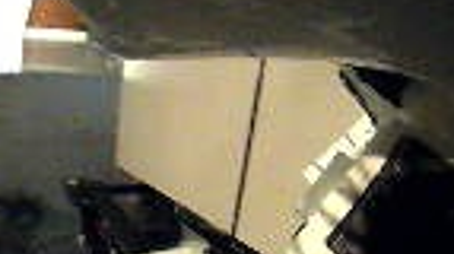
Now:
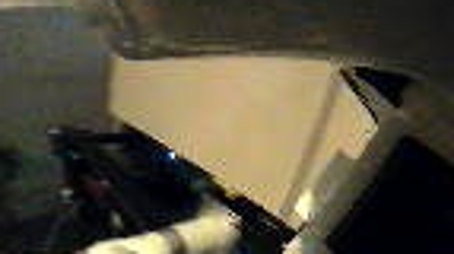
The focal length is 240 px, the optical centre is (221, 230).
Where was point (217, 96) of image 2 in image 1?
[184, 139]
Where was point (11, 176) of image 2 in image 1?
[35, 223]
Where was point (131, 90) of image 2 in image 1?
[134, 140]
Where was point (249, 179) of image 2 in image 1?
[208, 204]
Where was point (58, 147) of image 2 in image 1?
[76, 197]
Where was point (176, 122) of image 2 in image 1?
[159, 165]
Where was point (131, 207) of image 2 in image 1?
[124, 243]
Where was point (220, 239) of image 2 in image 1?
out of view
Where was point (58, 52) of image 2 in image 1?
[81, 114]
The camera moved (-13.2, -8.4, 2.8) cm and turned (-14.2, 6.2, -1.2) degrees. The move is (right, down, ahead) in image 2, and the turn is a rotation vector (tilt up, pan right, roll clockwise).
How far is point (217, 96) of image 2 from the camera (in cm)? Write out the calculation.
Same point in image 1: (184, 139)
Lens distortion: too large to triangulate
Depth by eye ≈ 45.2 cm
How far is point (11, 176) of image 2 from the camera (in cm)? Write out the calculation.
Same point in image 1: (35, 223)
Lens distortion: too large to triangulate
Depth by eye ≈ 174.6 cm
